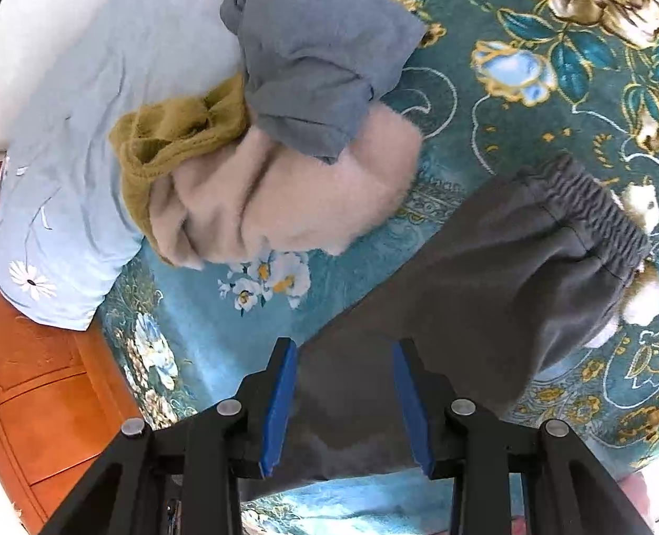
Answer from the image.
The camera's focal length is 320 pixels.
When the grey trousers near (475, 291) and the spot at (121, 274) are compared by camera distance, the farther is the spot at (121, 274).
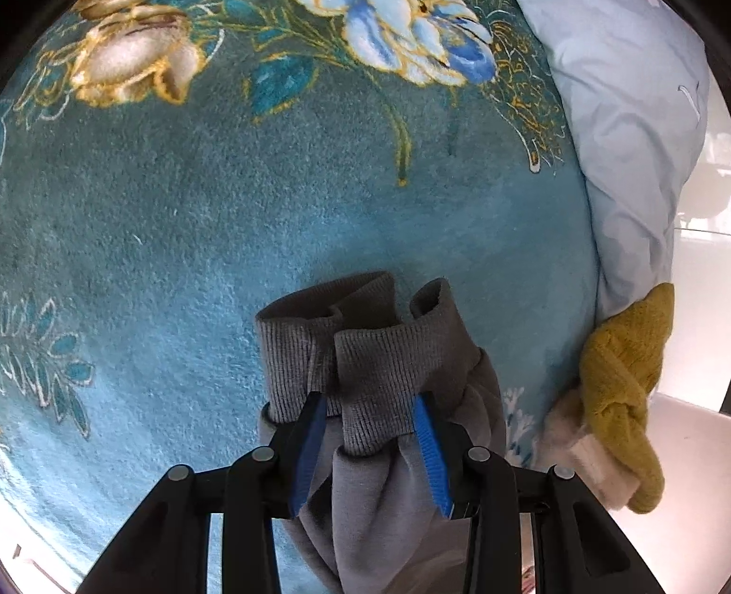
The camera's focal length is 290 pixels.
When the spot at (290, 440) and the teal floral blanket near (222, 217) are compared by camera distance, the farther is the teal floral blanket near (222, 217).
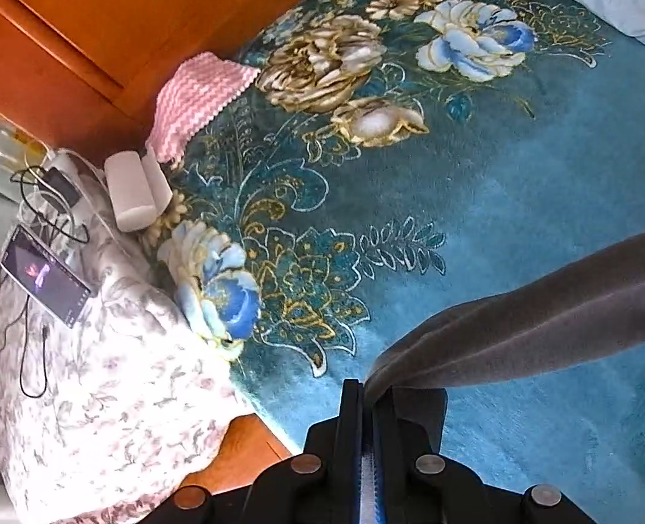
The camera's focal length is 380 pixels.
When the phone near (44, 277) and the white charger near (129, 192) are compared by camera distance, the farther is the white charger.
